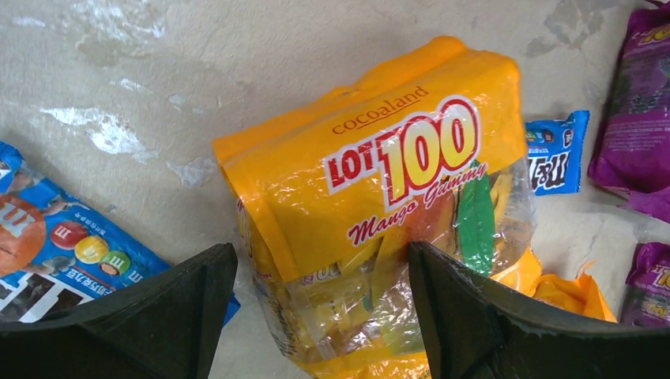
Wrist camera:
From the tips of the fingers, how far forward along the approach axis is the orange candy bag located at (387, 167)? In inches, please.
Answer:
0.4
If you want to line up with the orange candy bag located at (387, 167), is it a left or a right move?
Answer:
right
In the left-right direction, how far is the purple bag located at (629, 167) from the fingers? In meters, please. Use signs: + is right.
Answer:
+0.237
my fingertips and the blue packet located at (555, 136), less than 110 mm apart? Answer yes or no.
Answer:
no
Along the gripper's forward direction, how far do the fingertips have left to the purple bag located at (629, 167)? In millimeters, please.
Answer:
112
